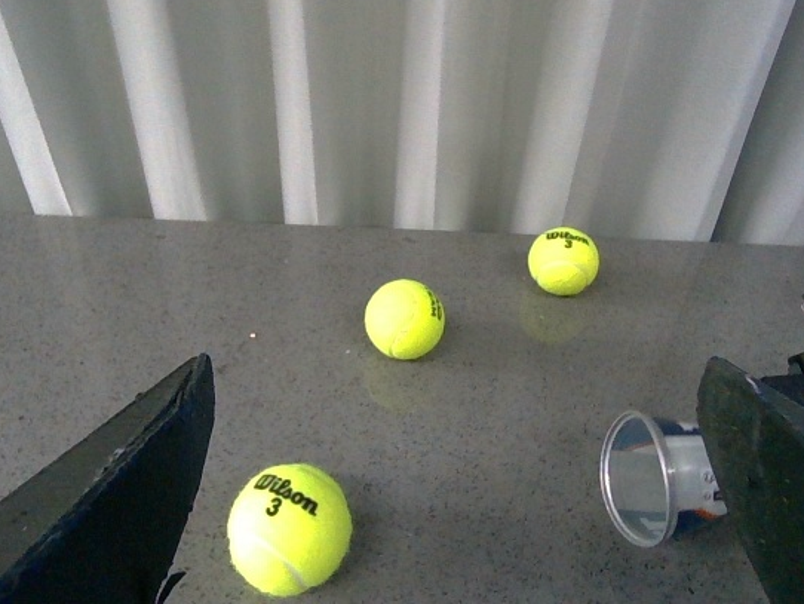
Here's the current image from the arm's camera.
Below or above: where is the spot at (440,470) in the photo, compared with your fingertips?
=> The spot at (440,470) appears below the fingertips in the photo.
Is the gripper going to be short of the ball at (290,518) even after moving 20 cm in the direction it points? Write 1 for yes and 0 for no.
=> 0
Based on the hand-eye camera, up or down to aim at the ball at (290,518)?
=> Camera frame says down.
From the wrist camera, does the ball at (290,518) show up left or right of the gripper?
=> Left!
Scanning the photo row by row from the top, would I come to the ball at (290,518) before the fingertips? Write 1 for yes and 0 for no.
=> 0.
